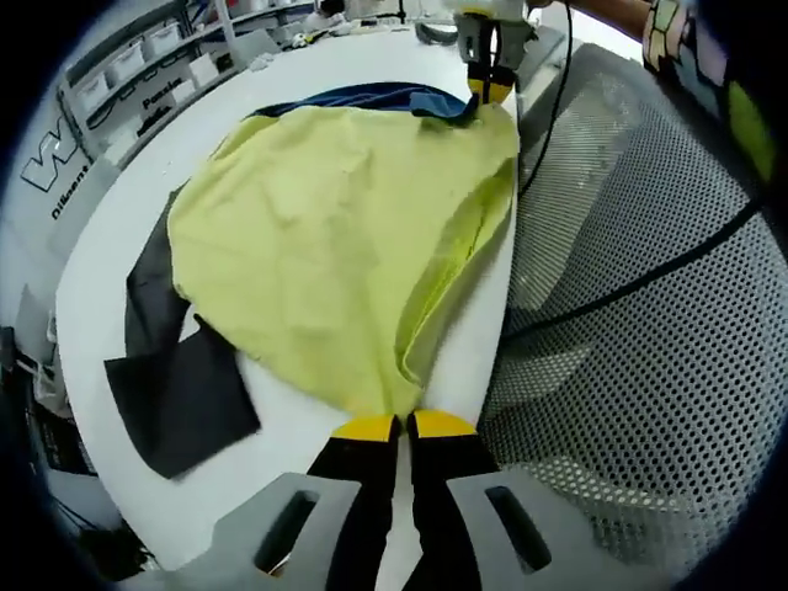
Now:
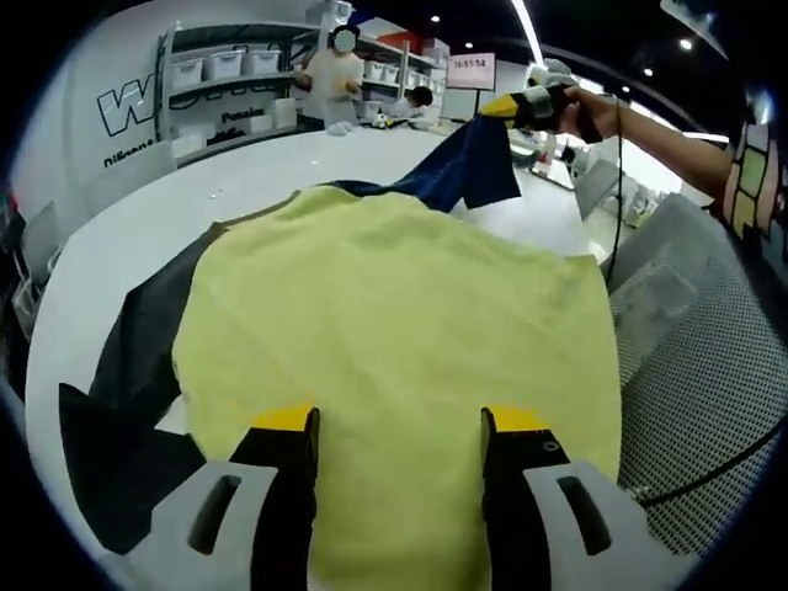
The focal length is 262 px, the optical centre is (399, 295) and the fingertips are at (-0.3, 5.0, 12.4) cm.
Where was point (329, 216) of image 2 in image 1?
[256, 140]
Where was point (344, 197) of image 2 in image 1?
[265, 121]
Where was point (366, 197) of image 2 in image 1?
[282, 116]
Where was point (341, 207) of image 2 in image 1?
[264, 130]
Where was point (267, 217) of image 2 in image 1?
[210, 161]
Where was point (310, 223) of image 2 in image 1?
[244, 150]
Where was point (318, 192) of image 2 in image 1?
[244, 125]
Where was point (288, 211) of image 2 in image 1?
[224, 148]
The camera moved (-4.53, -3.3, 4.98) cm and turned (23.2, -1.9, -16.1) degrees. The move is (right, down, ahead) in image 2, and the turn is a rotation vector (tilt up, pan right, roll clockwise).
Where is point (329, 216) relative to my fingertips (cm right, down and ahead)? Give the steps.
Match in image 1: (256, 140)
Lens distortion: too large to triangulate
Depth ≈ 26.8 cm
Right of the camera ≈ -7.6 cm
Down from the camera ≈ -8.6 cm
Offset = (right, down, depth) − fingertips = (-7.6, -8.6, 26.8) − (-0.3, 5.0, 12.4) = (-7.3, -13.6, 14.4) cm
Between the fingers? no
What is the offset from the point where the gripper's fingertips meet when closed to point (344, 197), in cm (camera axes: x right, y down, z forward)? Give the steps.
Match in image 1: (265, 121)
Lens distortion: too large to triangulate
Depth ≈ 30.0 cm
Right of the camera ≈ -6.8 cm
Down from the camera ≈ -12.0 cm
Offset = (right, down, depth) − fingertips = (-6.8, -12.0, 30.0) − (-0.3, 5.0, 12.4) = (-6.5, -17.0, 17.6) cm
Between the fingers? no
